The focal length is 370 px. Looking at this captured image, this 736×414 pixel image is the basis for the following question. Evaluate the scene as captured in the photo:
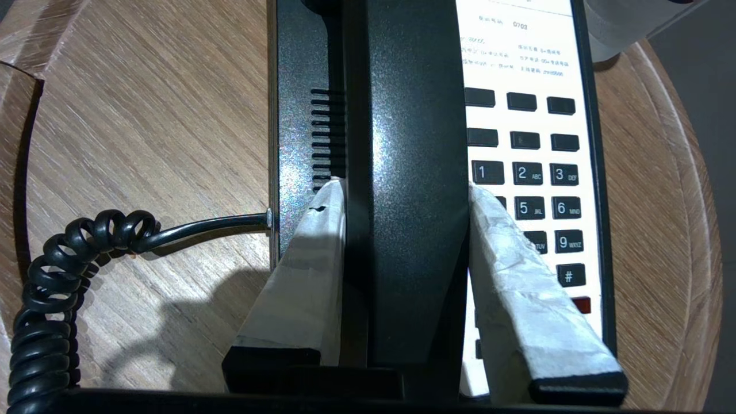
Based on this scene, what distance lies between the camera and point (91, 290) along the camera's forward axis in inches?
5.68

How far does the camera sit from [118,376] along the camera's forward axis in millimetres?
142

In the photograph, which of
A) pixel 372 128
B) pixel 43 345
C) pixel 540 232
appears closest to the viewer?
pixel 372 128

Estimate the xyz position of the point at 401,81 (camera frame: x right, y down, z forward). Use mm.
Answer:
(8, -34, 96)

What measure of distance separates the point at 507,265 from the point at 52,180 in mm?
173

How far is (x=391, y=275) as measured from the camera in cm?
9.1

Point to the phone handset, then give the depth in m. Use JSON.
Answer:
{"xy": [411, 173], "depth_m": 0.094}

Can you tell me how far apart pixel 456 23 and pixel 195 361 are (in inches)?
6.07

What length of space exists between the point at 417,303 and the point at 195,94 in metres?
0.15

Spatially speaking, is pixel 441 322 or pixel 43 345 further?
pixel 43 345

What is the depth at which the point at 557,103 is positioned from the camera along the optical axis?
17.4cm

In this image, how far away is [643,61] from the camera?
272 mm

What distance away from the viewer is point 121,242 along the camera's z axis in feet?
0.47

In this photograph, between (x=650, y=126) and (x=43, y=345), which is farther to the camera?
(x=650, y=126)

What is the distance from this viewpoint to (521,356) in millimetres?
61

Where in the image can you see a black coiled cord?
[52,270]

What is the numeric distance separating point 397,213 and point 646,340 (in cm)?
22.0

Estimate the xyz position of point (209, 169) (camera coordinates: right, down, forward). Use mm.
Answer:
(-73, -20, 170)

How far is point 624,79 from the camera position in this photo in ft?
0.88
